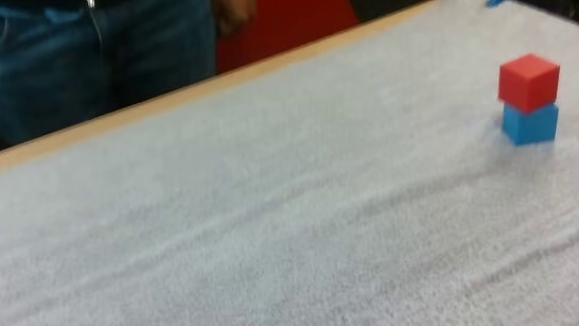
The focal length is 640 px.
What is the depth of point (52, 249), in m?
0.636
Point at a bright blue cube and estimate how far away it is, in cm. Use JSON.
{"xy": [537, 127], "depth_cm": 63.6}
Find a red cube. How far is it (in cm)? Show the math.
Position in the image: (529, 80)
Edges: (499, 82), (557, 85)
Apparent size = √((557 - 499)² + (85 - 82)²) = 58 px
Actual size ≈ 5.4 cm
Depth = focal length · actual size / apparent size = 640 · 5.4 / 58 = 59.6 cm
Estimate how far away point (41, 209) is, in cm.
69.0
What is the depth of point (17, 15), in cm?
76.9
